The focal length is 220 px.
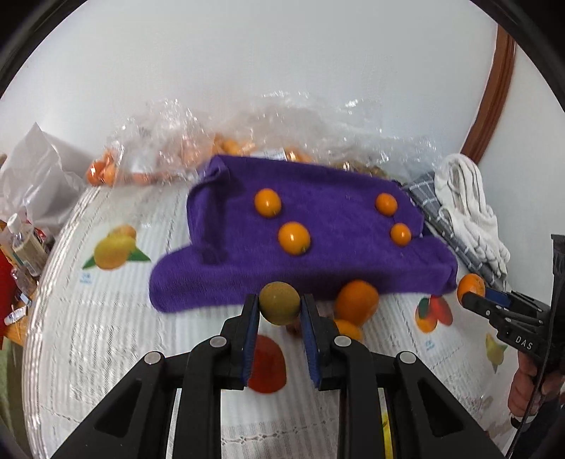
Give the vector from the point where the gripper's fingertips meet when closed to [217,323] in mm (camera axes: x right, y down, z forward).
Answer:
(-52, 31, 40)

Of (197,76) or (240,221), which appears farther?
(197,76)

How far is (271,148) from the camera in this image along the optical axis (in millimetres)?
329

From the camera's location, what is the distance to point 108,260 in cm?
18.0

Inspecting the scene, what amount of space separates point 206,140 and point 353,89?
1.012ft

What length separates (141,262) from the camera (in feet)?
0.627

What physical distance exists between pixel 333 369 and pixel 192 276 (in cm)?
12.9

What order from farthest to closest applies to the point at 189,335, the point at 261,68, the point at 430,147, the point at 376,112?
the point at 430,147
the point at 376,112
the point at 261,68
the point at 189,335

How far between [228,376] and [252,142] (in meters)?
0.321

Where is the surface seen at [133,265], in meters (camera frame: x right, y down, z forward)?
(-0.150, 0.021, 0.186)

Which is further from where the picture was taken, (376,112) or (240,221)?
(376,112)

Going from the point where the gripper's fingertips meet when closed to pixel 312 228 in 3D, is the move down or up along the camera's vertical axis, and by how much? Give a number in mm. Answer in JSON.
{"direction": "up", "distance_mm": 55}

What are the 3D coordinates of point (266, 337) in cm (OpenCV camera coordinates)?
(-1.2, 7.8, 17.2)

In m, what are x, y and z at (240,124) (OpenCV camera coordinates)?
(-0.063, -0.194, 0.306)

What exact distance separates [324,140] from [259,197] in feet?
0.631

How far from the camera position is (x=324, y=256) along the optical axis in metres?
0.243

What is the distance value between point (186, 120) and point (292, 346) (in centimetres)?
32.9

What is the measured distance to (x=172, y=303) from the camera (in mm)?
164

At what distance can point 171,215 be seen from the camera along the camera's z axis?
0.797 feet

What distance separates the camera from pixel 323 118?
0.343 meters

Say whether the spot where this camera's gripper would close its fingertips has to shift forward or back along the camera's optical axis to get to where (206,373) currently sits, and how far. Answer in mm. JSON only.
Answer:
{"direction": "back", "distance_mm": 73}

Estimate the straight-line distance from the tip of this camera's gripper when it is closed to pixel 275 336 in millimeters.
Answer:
61

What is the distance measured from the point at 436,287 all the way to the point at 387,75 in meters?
0.424

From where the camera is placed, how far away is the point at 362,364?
0.199 feet

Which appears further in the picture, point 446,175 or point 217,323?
point 446,175

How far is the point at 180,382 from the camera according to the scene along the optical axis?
2.38 inches

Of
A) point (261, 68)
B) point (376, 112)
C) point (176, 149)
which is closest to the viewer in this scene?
point (176, 149)
